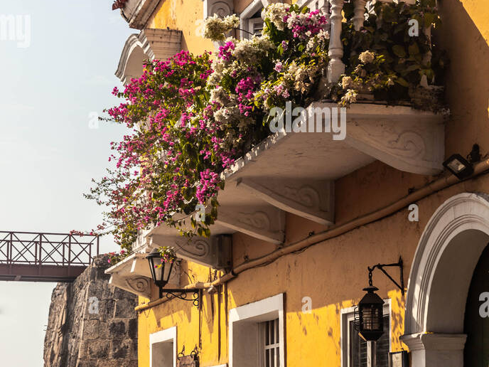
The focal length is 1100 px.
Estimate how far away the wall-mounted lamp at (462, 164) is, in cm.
680.9
